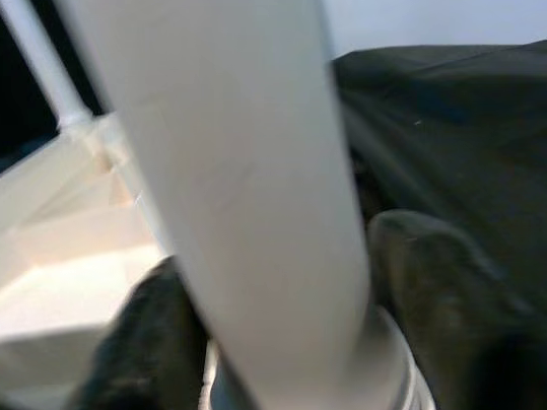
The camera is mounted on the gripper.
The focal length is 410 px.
Distance from camera to the surface at (199, 196): does it exceed 11 centimeters? Return a boolean.
false

distance camera the surface at (182, 188)
Report lengths in cm.
6.0

What is the depth value of the surface at (347, 336)? Report lengths in cm.
7.4

